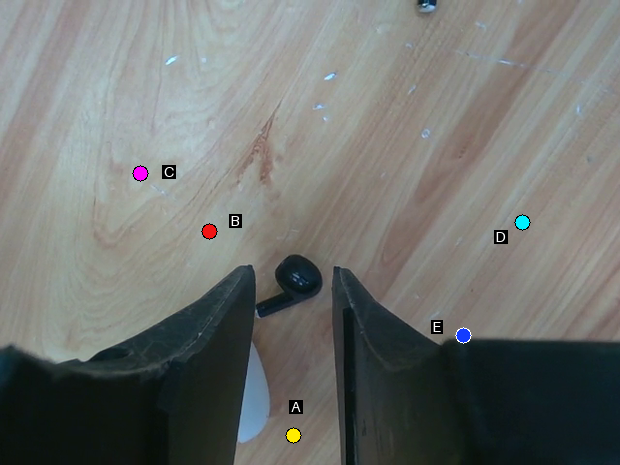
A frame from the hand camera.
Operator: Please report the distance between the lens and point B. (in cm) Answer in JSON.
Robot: {"answer_cm": 16}
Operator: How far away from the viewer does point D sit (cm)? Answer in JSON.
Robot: {"answer_cm": 16}
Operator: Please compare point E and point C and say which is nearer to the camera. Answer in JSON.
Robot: {"answer": "point C"}
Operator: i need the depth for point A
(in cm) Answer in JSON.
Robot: {"answer_cm": 19}
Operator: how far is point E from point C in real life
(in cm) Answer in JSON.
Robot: {"answer_cm": 15}
